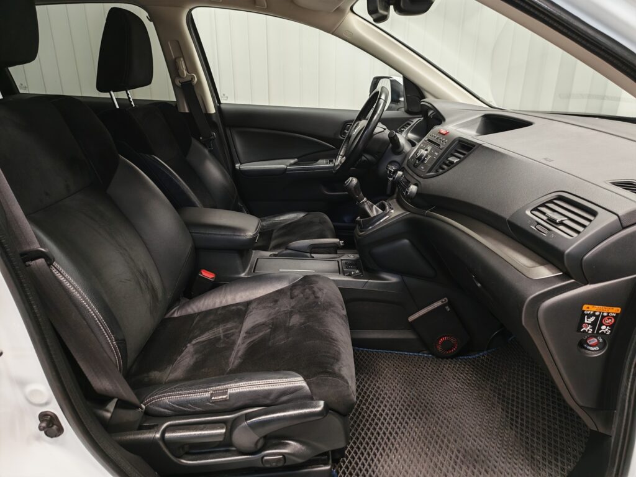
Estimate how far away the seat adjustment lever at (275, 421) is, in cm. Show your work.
Edge pixels: (233, 445), (322, 401)
Actual span ≈ 17.2 cm
Span in pixels = √((322 - 233)² + (445 - 401)²) = 99 px
Focal length ≈ 420 px
Depth = focal length · actual span / span in pixels = 420 · 17.2 / 99 = 73.0 cm
